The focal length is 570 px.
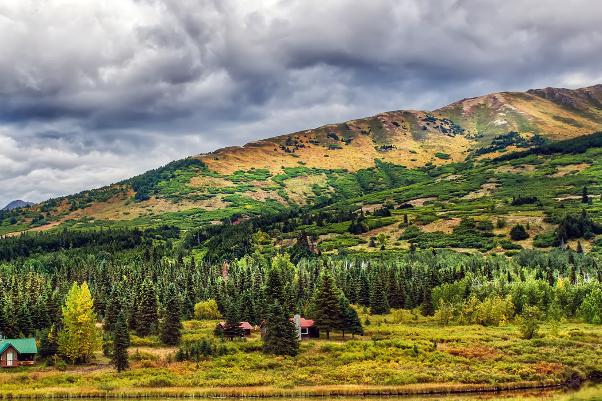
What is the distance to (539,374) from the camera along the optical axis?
7095 cm

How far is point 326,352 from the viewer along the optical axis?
79.8 meters

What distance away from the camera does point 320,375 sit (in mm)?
68671

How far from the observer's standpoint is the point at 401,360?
75519 millimetres

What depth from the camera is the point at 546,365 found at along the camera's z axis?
73.8 metres

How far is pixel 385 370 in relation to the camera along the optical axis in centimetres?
7006

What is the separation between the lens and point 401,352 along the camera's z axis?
7870cm

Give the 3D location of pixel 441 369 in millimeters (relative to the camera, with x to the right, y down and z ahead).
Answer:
(15991, 20311, 71067)

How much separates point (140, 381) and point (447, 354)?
3953cm

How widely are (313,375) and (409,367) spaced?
11.8 meters

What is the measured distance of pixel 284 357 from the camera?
3012 inches

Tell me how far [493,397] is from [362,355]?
1881 centimetres

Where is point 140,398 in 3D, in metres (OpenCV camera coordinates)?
(-18.30, 22.79, 61.83)

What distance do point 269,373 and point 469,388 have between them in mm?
22174

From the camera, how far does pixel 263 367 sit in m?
72.5

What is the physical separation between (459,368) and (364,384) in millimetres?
12720

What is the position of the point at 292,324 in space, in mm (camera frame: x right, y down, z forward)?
(-1507, 17446, 79626)

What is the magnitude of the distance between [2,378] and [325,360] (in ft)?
139
